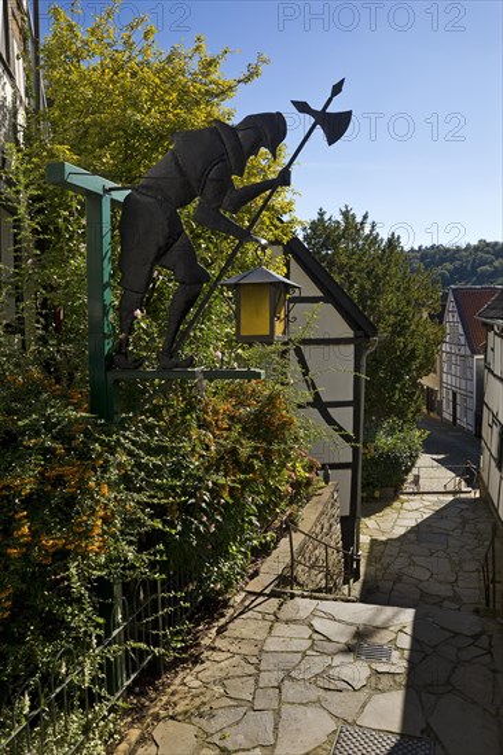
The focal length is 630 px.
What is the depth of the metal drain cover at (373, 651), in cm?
525.0
